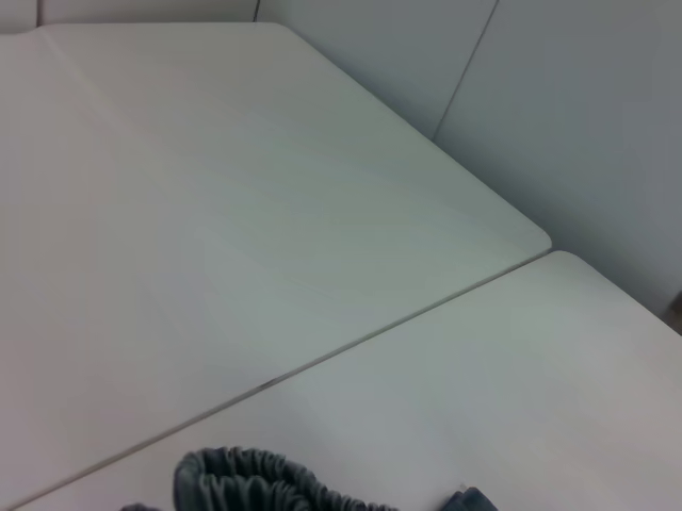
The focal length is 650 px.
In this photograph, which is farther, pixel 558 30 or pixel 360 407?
pixel 558 30

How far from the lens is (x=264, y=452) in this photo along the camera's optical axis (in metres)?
0.459

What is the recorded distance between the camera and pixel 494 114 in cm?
87.0

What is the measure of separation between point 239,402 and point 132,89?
0.455 metres

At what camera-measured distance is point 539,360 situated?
62.8cm

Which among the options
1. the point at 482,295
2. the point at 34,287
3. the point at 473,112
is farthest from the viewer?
the point at 473,112

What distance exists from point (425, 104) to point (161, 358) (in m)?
0.598

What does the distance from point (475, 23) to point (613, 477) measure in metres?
0.577

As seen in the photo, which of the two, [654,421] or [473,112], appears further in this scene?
[473,112]

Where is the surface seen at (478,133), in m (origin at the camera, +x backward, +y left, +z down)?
(-0.896, -0.200, -0.172)

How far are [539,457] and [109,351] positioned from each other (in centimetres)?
35.2

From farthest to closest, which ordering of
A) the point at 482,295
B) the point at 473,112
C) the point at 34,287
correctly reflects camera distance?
1. the point at 473,112
2. the point at 482,295
3. the point at 34,287

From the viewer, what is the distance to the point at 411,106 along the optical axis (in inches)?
37.80

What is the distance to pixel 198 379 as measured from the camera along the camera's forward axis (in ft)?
1.614

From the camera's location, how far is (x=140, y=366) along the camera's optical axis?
1.592 ft

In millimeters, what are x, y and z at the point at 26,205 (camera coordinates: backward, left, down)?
(-576, 270, -46)

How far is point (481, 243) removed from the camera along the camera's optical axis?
754 mm

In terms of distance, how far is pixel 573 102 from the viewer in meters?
0.792

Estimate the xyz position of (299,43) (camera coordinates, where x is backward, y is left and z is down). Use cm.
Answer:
(-104.0, 5.4, -34.4)

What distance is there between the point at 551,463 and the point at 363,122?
20.65 inches

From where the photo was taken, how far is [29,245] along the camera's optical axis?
1.779ft

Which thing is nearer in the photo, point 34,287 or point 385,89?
point 34,287

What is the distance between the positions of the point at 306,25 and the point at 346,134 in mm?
289
